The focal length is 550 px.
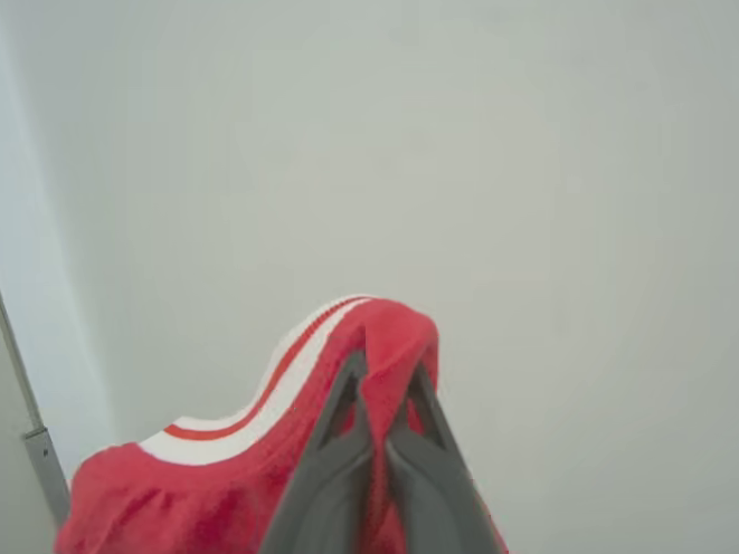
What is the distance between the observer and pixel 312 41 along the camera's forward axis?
550 millimetres

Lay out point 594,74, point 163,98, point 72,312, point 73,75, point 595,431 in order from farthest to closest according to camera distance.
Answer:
1. point 72,312
2. point 73,75
3. point 163,98
4. point 595,431
5. point 594,74

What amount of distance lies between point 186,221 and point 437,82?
0.370 m

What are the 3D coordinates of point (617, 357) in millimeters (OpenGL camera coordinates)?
(223, -71, -468)

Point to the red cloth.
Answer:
[384, 336]

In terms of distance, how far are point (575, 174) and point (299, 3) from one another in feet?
0.990

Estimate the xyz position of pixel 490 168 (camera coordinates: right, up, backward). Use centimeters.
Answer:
(10.7, 9.5, -48.6)

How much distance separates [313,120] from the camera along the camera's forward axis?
0.572m

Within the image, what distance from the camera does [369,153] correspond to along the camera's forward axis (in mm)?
542

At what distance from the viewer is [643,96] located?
41.9cm

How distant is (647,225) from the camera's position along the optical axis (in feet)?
1.425

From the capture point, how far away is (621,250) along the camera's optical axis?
0.448 m

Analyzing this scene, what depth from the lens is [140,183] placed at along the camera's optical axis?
73.5cm

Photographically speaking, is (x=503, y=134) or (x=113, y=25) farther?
(x=113, y=25)

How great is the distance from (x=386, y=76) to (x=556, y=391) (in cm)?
33.2

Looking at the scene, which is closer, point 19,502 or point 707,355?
point 707,355

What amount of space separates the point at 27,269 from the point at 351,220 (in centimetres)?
62.5

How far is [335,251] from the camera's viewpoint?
58.1 centimetres
